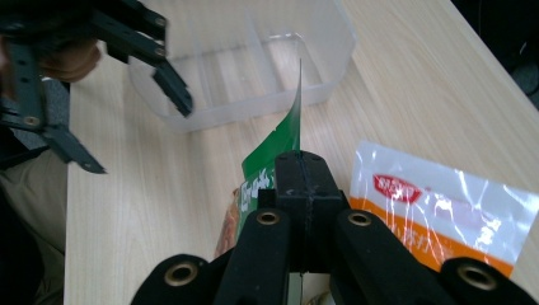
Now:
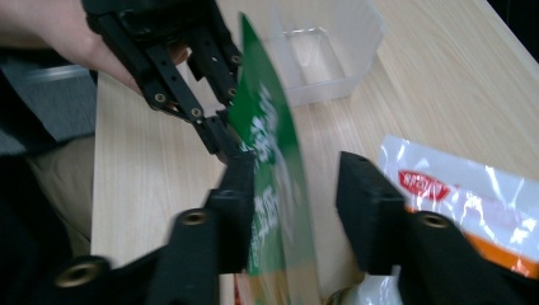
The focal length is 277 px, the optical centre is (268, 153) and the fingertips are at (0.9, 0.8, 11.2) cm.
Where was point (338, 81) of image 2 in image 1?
[315, 88]
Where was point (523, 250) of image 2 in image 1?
[488, 249]
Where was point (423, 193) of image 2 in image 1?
[396, 196]
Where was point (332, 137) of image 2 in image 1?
[310, 143]
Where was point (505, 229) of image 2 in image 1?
[472, 229]
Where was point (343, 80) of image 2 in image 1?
[320, 86]
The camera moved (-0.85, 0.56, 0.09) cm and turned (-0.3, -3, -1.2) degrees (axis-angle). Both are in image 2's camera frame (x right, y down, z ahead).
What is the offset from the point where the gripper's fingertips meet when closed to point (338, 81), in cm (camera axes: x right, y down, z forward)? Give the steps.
In image 1: (315, 88)
Lens distortion: small
With the camera's turn undone = (315, 88) rotated by (0.3, 3, 1.2) degrees = (332, 87)
Disparity in x = 332 − 338 = -6 px, too small to triangulate
Depth ≈ 31.4 cm
Right of the camera = (x − centre x) × depth ÷ focal length = (338 − 268) × 31.4 ÷ 277 = 7.9 cm
Down from the camera = (y − centre y) × depth ÷ focal length = (81 − 153) × 31.4 ÷ 277 = -8.2 cm
Offset = (right, down, depth) − fingertips = (7.9, -8.2, 31.4) − (0.9, 0.8, 11.2) = (7.0, -9.0, 20.2) cm
Between the fingers? no
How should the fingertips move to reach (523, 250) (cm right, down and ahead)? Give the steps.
In image 1: (488, 249)
Lens distortion: small, but the parallax is too slight for a reliable depth
Depth ≈ 22.1 cm
Right of the camera ≈ 20.5 cm
Down from the camera ≈ 7.9 cm
Offset = (right, down, depth) − fingertips = (20.5, 7.9, 22.1) − (0.9, 0.8, 11.2) = (19.6, 7.1, 10.9) cm
Between the fingers? no
